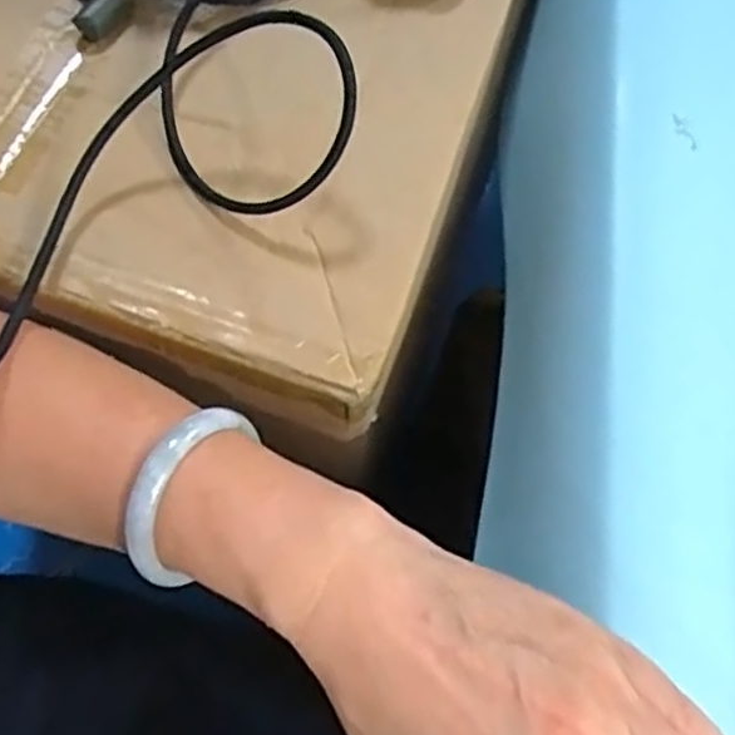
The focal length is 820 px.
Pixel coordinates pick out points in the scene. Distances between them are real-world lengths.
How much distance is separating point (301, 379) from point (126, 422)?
0.075 metres

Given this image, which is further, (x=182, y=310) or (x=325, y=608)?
(x=182, y=310)

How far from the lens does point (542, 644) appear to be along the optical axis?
0.264 meters

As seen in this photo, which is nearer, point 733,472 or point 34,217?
point 733,472

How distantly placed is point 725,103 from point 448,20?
138mm

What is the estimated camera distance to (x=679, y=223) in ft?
1.095

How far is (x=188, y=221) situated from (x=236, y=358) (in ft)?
0.226

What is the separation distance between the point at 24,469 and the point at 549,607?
18.7 cm

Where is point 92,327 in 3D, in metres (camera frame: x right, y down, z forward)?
(-0.121, -0.018, 0.352)

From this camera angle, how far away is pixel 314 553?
27.4 cm

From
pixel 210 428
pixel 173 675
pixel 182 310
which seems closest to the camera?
pixel 210 428

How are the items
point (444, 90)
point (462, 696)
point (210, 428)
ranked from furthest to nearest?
point (444, 90)
point (210, 428)
point (462, 696)

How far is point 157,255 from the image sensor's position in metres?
0.349

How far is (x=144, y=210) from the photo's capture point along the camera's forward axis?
36.2 centimetres

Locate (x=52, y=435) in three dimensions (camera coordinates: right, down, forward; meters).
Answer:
(-0.115, 0.024, 0.295)

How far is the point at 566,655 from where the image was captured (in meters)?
0.263

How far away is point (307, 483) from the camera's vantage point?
0.293 metres

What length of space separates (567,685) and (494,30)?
0.300 metres

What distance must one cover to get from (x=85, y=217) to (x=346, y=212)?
119mm

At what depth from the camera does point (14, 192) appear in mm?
368

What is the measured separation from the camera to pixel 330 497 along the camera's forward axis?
0.950 ft

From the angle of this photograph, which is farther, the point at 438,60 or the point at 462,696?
the point at 438,60

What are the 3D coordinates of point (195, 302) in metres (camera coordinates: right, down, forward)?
(-0.074, -0.028, 0.346)
